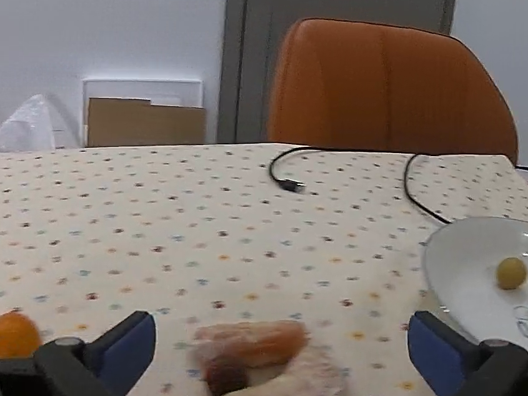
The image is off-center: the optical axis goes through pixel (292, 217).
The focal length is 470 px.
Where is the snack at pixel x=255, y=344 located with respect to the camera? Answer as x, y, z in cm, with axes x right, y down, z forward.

-1.7, 7.7, 25.5

